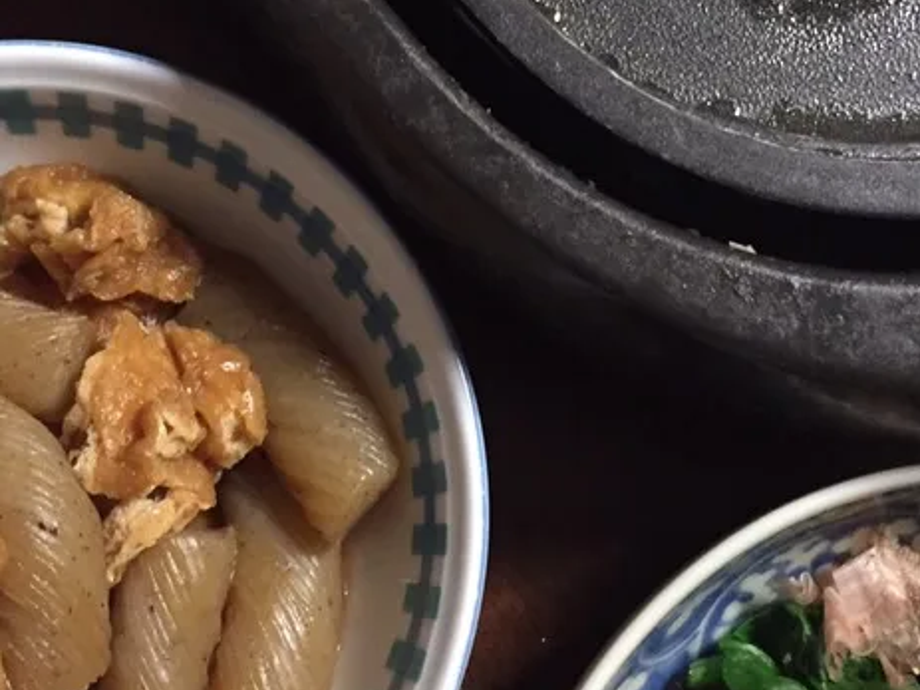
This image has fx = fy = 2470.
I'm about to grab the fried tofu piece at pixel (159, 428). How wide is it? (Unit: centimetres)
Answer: 3.1 cm
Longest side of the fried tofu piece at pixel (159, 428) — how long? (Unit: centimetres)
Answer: 4.6 cm
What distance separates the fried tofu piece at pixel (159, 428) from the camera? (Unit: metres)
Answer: 0.421 m
